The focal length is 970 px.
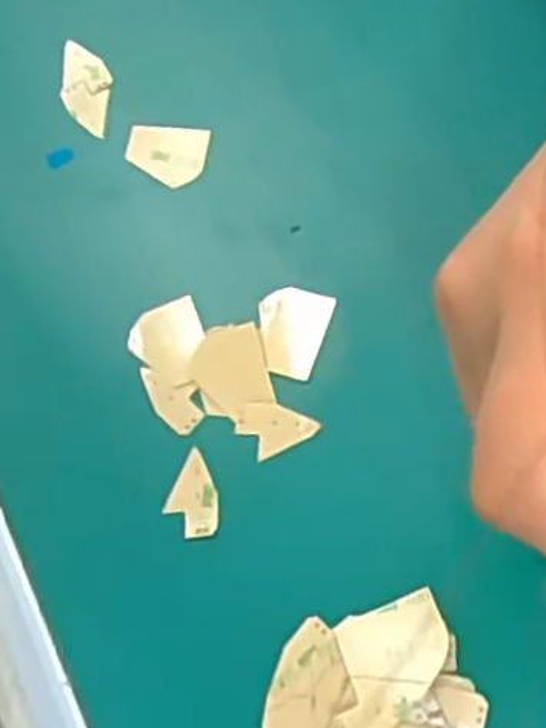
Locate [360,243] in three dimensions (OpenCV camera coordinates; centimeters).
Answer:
(3.0, -4.1, 32.6)

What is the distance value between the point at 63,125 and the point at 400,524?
0.631 feet

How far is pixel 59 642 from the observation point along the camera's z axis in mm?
301

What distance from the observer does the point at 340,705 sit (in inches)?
10.98

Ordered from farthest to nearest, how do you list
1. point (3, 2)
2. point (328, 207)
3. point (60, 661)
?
1. point (3, 2)
2. point (328, 207)
3. point (60, 661)

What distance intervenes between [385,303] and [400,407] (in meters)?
0.035

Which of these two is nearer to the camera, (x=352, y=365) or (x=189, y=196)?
(x=352, y=365)

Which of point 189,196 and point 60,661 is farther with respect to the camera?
point 189,196

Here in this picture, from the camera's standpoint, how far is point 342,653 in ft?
0.933

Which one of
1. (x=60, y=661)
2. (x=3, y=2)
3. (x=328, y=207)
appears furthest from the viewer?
(x=3, y=2)

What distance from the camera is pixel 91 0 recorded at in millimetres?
379

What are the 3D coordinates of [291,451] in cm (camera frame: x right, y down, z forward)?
(0.6, 2.6, 30.8)

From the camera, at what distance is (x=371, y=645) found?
28.3 centimetres

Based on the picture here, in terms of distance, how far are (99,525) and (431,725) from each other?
0.371 feet

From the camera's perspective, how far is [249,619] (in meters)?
0.294

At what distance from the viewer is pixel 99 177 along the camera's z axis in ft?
1.160

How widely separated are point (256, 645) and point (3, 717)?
0.073m

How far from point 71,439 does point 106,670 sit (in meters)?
0.070

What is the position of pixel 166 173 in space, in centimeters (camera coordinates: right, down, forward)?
(-3.8, -6.9, 34.9)

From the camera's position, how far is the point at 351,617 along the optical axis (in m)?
0.289

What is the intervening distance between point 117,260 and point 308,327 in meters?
0.072

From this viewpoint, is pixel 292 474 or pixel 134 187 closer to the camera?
pixel 292 474

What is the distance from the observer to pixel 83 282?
34.2 cm
